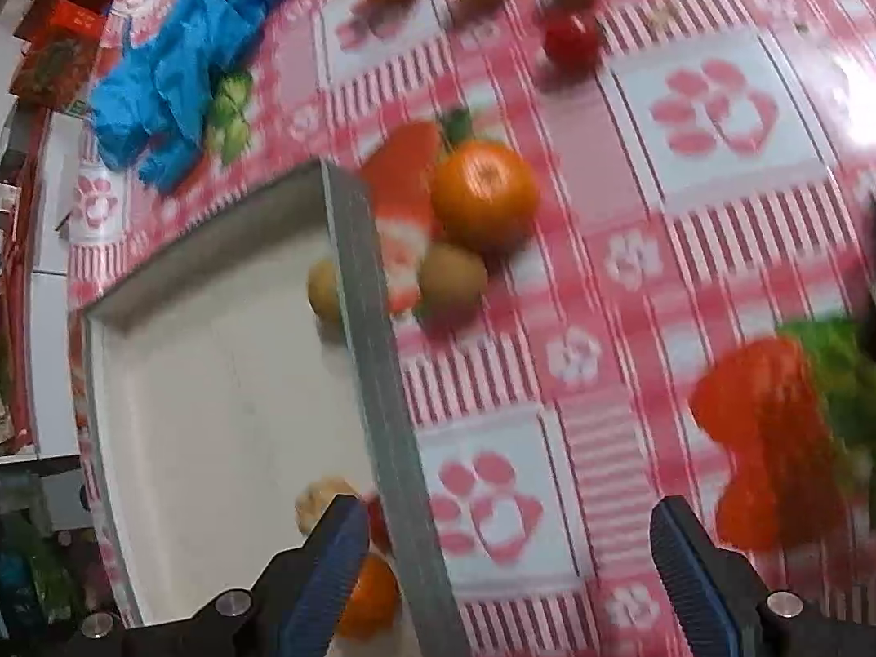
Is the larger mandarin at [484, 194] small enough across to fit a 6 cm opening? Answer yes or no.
yes
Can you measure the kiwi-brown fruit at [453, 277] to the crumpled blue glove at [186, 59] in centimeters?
22.9
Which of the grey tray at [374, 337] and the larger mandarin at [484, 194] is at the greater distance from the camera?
grey tray
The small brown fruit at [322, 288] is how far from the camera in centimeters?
17.9
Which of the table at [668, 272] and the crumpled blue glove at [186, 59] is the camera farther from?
crumpled blue glove
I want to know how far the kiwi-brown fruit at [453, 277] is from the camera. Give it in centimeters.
16.6
